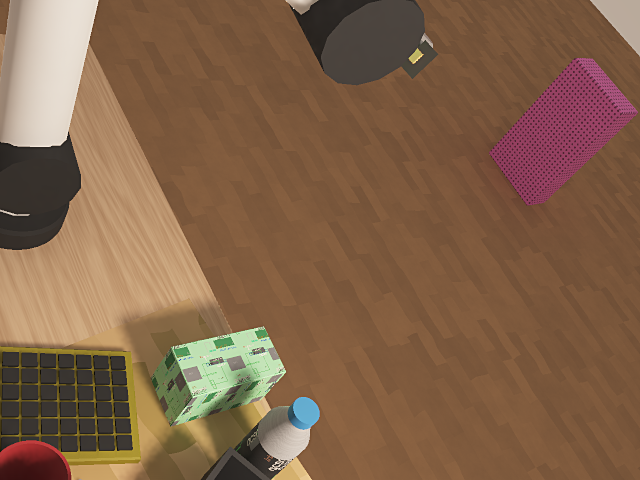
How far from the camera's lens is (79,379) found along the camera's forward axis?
83.1 cm

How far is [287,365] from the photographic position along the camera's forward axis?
2.082 meters

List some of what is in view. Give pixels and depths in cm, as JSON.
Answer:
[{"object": "bottle", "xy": [279, 436], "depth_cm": 78.7}]

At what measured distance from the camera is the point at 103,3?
2.655 metres

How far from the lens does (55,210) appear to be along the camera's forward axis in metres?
0.929

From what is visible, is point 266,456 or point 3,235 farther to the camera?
point 3,235

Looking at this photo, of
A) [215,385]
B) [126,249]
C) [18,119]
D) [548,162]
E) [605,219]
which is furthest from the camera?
[605,219]

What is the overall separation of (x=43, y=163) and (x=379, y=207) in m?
1.938

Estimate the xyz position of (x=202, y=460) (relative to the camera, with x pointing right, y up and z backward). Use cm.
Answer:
(-13.1, -24.6, -86.0)

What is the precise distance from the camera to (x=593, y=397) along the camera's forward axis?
261.2cm

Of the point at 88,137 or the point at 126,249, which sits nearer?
the point at 126,249

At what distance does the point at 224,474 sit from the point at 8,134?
425 mm

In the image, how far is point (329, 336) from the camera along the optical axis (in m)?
2.217

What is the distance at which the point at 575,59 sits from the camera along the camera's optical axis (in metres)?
2.907

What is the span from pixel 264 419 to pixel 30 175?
0.361 metres

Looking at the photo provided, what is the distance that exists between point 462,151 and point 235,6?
1.086 meters

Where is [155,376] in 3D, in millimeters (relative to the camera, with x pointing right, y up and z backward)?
(-188, -156, -881)

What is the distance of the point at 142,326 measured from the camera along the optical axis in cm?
92.9
